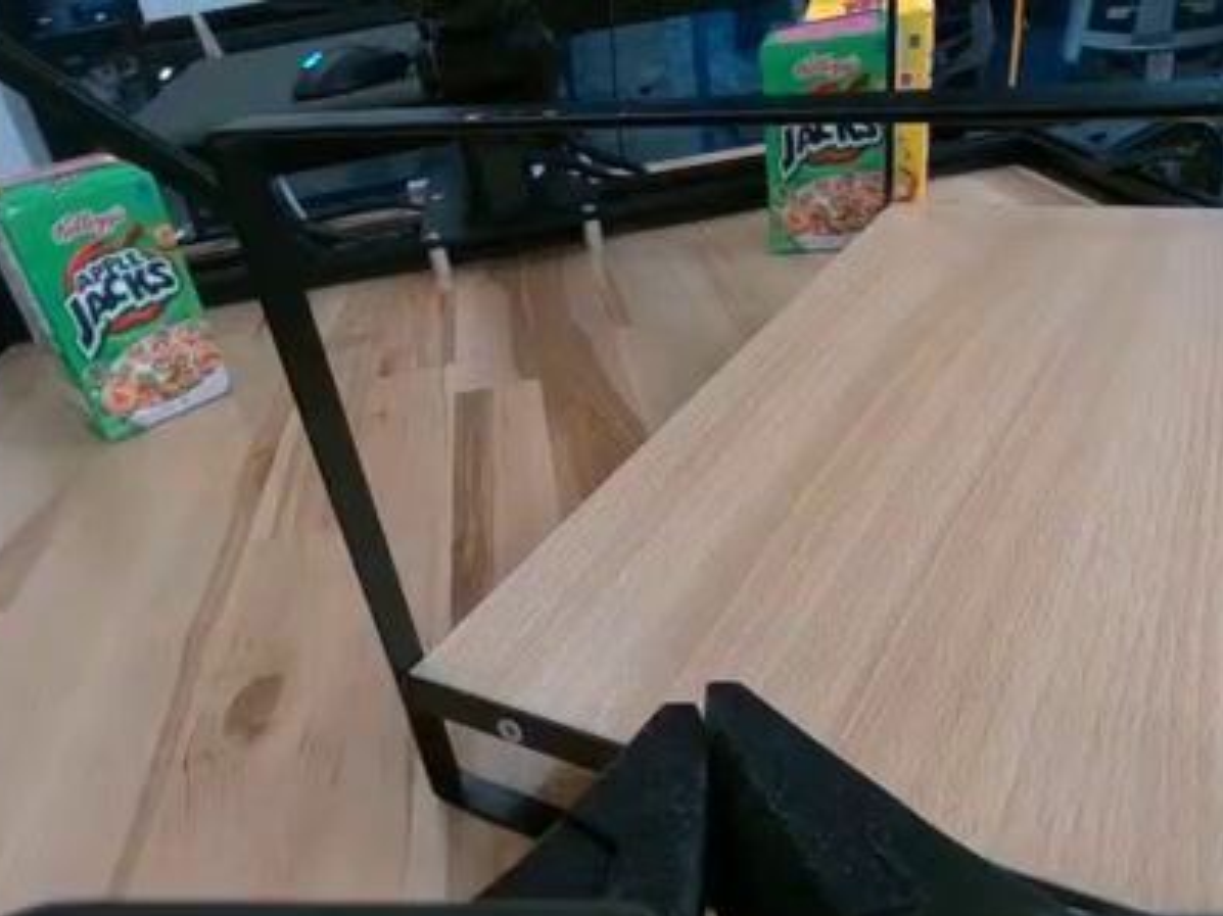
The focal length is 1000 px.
Prompt: Can I get the width of the green box at pixel (78, 228) (m)? Format: JSON
Response: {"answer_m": 0.083}

Prompt: How far does the camera sit from the green box at pixel (78, 228) (m)? Format: JSON
Response: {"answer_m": 0.485}

Prompt: What depth would a depth sensor at the camera report for the yellow box at pixel (914, 47) (m)? Format: JSON
Response: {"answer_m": 0.513}

